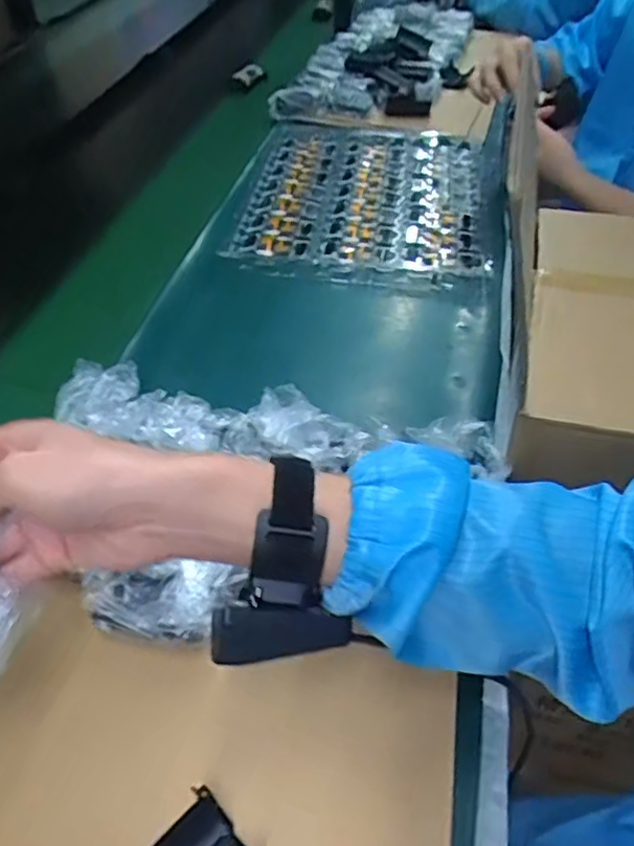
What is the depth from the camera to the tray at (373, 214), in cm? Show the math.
Opposite edges: (221, 252), (492, 270)
True span across the view ≈ 34.9 cm
Span in the image = √((492 − 221)² + (270 − 252)²) = 272 px
Focal length ≈ 640 px
Depth = focal length × true span / span in the image = 640 × 34.9 / 272 = 82.1 cm
